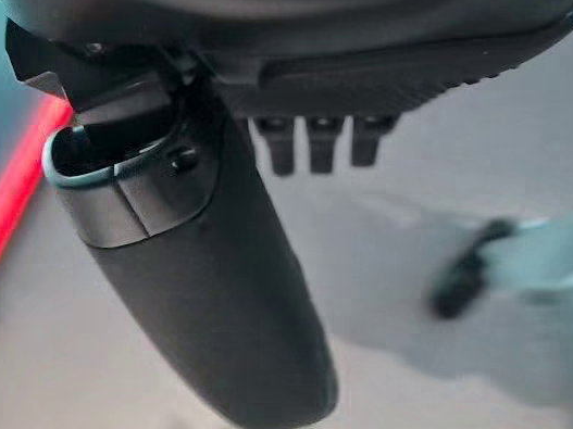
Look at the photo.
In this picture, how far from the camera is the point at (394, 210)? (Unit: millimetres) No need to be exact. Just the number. 612
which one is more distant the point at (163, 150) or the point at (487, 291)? point at (487, 291)
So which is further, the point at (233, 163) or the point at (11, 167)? point at (11, 167)
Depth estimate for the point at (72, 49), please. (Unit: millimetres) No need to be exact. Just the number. 68
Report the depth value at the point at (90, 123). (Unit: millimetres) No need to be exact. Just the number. 76
